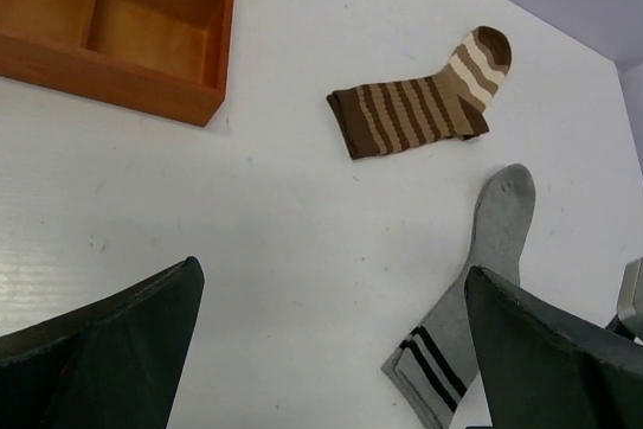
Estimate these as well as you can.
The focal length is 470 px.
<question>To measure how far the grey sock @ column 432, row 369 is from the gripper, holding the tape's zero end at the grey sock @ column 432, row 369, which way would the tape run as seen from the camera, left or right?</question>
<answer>left</answer>
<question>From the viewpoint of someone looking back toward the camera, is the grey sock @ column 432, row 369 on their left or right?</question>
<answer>left</answer>
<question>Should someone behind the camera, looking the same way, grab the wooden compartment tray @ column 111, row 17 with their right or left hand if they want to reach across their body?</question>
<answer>right</answer>
